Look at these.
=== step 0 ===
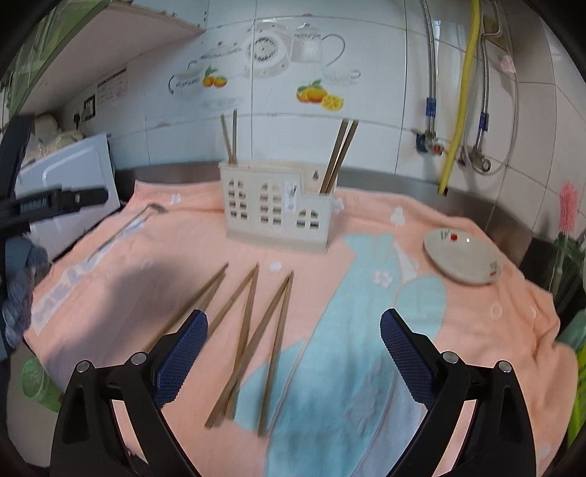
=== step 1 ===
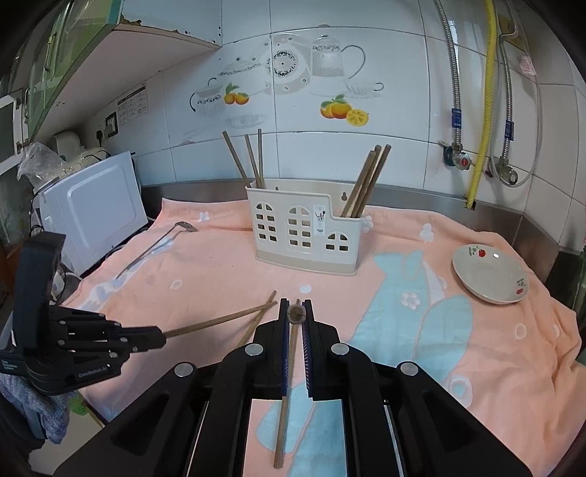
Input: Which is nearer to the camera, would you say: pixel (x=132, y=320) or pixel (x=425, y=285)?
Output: Pixel (x=132, y=320) is in front.
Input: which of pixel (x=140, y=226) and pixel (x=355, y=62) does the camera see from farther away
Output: I think pixel (x=140, y=226).
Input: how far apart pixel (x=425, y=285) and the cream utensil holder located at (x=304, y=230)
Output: The distance is about 23.2 centimeters.
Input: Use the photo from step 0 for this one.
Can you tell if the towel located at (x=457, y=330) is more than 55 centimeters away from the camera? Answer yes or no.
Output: No
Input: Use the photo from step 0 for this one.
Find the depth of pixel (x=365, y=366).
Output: About 21.4 centimeters.
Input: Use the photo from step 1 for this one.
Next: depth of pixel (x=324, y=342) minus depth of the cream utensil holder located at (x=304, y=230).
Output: -27.5 centimeters, approximately.
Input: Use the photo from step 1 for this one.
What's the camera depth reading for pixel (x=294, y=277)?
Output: 38.4 centimeters, roughly.
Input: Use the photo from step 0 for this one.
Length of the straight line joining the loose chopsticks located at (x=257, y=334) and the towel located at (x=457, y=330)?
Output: approx 27.1 centimeters
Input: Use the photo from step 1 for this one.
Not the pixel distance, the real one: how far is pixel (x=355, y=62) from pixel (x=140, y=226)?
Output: That's roughly 70.9 centimeters.
